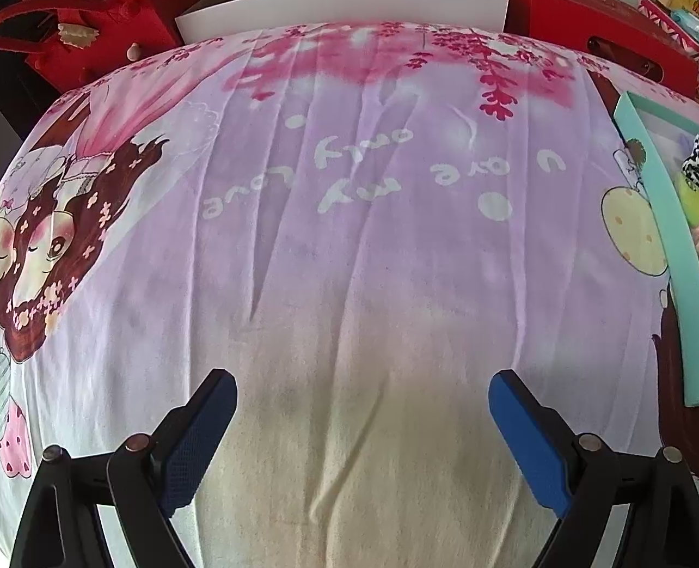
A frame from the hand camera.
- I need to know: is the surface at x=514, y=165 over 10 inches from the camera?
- no
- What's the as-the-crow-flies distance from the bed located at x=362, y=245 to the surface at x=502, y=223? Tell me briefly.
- Close to 2.8 inches.
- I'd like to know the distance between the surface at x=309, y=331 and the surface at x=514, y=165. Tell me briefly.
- roughly 5.7 inches
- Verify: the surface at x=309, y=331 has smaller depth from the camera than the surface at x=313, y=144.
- yes
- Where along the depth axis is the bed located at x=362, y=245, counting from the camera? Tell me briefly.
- Somewhere near 6.0 inches.
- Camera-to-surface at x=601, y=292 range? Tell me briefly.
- 5.1 inches or so.
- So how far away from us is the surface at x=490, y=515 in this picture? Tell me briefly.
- Somewhere near 3.9 inches.
